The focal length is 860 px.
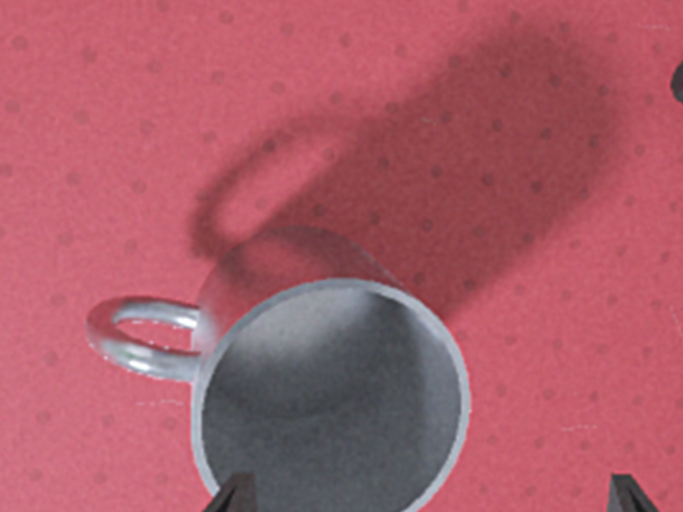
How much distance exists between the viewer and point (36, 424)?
368 mm

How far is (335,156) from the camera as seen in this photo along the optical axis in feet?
1.203

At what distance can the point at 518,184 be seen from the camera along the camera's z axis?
1.254 feet

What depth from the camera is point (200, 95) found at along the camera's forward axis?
354 mm

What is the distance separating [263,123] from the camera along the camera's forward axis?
14.16 inches

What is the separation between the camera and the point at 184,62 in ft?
1.149

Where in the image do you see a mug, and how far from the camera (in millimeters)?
[307, 383], 379 millimeters

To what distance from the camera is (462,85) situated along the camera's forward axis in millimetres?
370

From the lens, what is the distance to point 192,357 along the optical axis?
278mm

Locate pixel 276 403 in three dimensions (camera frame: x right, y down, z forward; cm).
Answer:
(-2.7, 6.3, 37.8)

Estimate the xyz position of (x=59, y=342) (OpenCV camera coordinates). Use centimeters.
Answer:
(-11.1, 3.4, 36.3)
